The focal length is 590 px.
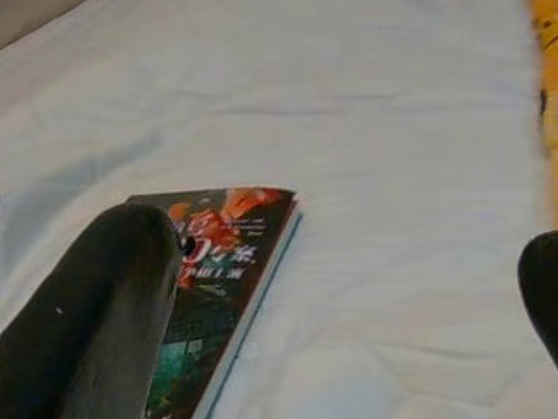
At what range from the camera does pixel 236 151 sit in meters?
0.50

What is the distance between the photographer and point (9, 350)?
6.4cm

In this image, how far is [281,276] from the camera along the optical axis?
1.155 ft

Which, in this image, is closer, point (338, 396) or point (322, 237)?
point (338, 396)

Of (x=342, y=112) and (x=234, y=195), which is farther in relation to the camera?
(x=342, y=112)

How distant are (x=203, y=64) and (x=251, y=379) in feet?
1.57

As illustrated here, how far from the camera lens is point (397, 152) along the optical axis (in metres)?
0.45

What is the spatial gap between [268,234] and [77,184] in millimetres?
206

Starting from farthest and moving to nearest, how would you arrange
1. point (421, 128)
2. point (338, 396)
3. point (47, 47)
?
point (47, 47)
point (421, 128)
point (338, 396)

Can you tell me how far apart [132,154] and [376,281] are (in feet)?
0.93

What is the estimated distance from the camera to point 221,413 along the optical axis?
0.922 feet

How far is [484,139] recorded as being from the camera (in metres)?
0.44

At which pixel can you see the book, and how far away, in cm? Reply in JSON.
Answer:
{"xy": [215, 290], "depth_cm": 34.3}

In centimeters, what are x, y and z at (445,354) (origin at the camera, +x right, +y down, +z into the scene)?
(8.0, 7.0, 28.2)

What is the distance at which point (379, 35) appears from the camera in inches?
26.33

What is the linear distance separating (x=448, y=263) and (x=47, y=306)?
293mm

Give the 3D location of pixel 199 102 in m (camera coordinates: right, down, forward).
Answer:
(-0.081, -0.109, 0.601)

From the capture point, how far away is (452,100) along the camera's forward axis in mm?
503
